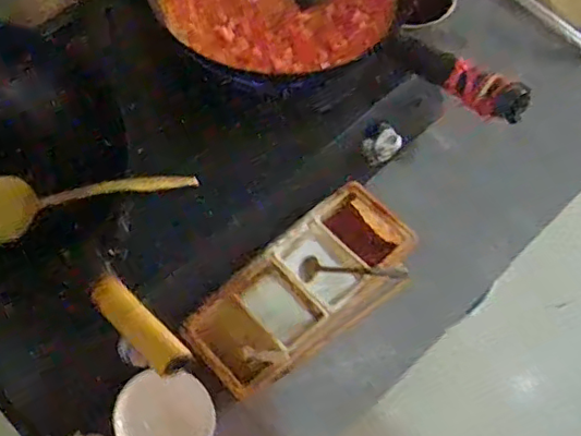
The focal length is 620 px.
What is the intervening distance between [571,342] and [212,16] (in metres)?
0.665

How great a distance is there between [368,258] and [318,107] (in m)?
0.208

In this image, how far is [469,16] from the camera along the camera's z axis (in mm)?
1141

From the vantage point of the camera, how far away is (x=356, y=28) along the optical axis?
781 millimetres

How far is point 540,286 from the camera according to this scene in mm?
914

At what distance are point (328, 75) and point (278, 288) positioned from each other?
27.4 cm

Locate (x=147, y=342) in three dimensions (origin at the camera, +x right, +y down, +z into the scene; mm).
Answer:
(-136, 118, 573)

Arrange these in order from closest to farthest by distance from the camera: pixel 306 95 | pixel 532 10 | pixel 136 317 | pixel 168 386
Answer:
pixel 136 317, pixel 168 386, pixel 306 95, pixel 532 10

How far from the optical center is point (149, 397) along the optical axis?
71.9 centimetres

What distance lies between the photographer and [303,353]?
76.6cm

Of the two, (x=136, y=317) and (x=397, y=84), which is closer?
(x=136, y=317)

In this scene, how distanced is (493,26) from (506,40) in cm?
3.3

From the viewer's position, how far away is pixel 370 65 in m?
0.817

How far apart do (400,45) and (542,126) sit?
0.483 meters

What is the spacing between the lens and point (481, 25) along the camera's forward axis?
3.739 feet

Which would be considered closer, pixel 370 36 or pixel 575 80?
pixel 370 36

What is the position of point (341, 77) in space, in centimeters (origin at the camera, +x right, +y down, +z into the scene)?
(6.2, -17.6, 80.5)

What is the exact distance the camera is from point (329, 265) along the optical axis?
0.806 meters

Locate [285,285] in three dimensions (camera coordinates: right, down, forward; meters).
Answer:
(-0.008, 0.084, 0.771)

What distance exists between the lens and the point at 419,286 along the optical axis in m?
0.876

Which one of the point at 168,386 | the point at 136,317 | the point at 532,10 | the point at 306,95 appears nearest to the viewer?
the point at 136,317

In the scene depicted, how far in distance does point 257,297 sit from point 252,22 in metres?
0.342
